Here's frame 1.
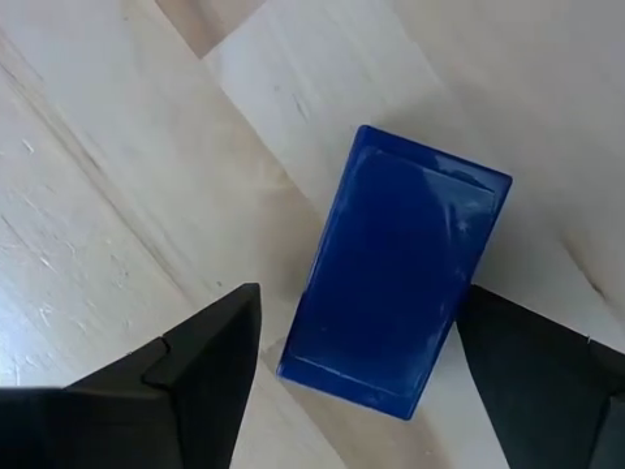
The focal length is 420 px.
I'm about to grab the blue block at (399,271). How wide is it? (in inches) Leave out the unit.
1.2
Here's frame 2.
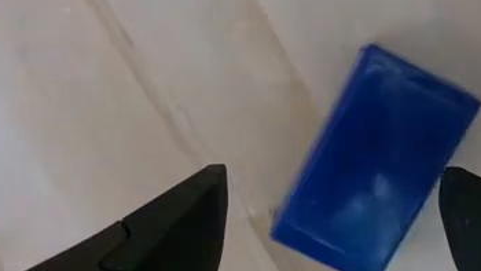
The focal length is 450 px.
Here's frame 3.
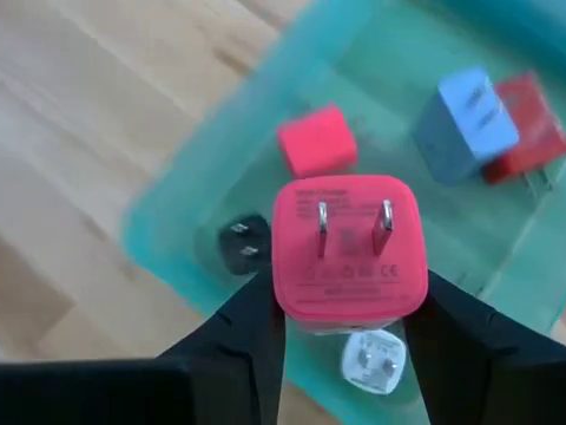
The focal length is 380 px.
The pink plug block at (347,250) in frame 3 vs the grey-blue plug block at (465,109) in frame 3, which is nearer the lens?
pink plug block
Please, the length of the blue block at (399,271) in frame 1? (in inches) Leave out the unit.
2.3
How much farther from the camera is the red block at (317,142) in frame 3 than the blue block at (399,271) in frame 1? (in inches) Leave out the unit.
5.1
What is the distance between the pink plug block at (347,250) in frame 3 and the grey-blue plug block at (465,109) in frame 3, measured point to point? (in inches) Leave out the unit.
5.9
